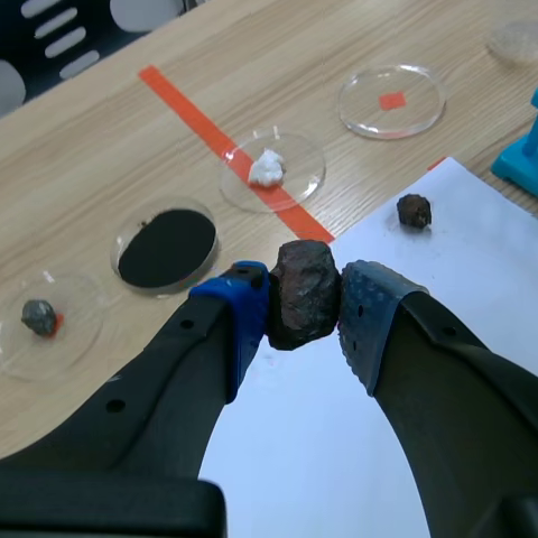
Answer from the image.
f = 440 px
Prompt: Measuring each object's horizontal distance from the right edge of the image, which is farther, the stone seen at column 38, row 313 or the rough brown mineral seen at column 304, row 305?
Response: the stone

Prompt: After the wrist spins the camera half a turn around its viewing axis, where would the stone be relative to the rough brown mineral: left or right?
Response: right

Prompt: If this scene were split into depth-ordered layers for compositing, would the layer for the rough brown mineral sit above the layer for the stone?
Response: yes

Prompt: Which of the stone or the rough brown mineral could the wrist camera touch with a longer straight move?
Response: the stone

